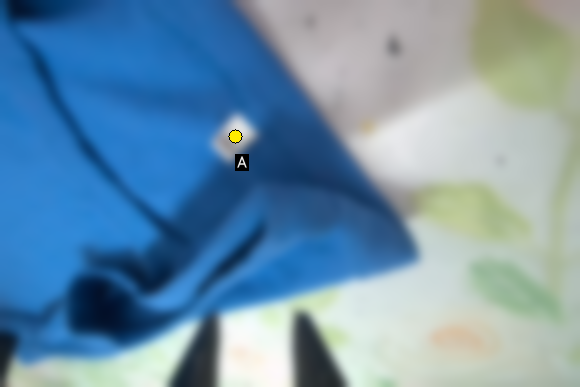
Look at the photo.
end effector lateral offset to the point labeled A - left by 0.7 centimeters
